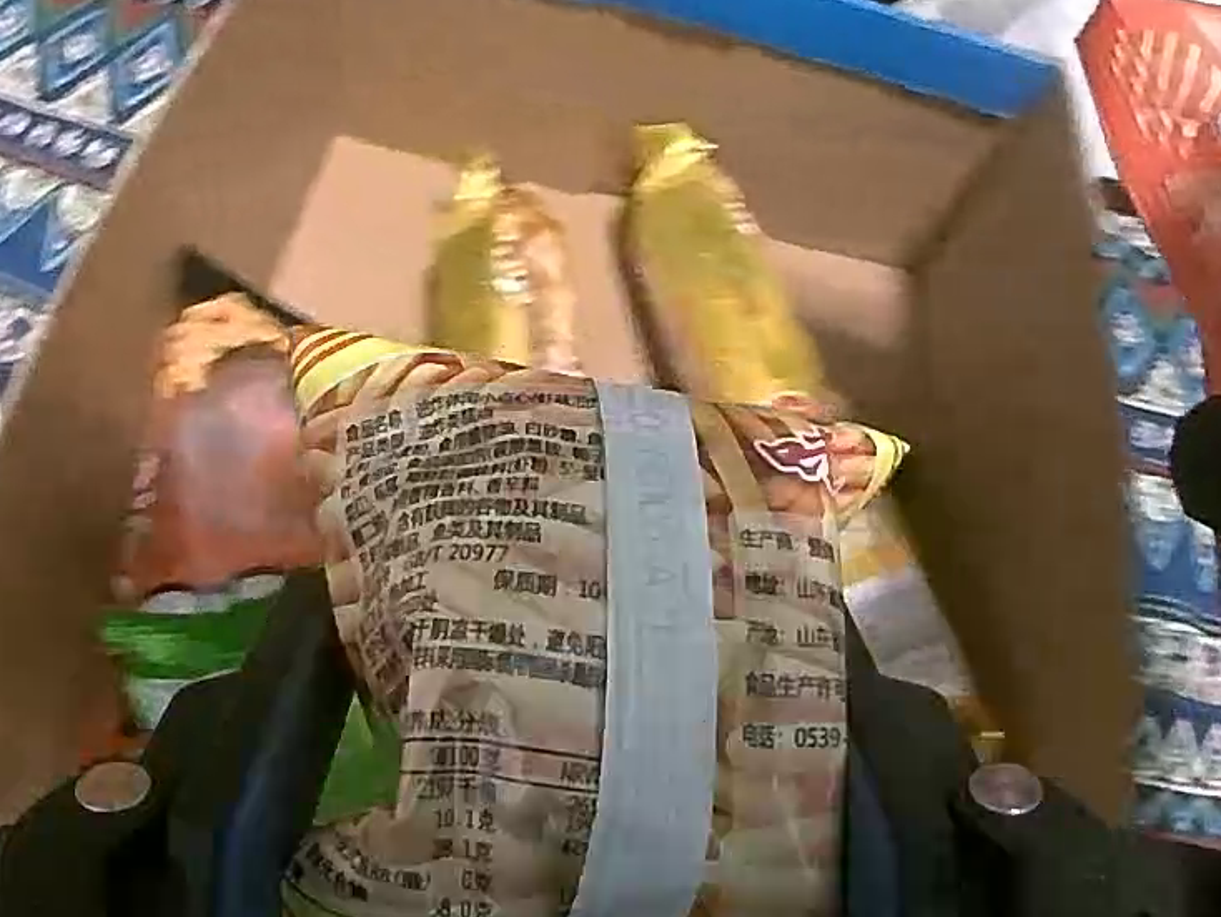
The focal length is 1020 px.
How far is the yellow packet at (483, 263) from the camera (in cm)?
28.3
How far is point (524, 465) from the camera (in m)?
0.096
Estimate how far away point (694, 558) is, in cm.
9.0
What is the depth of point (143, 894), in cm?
6.6
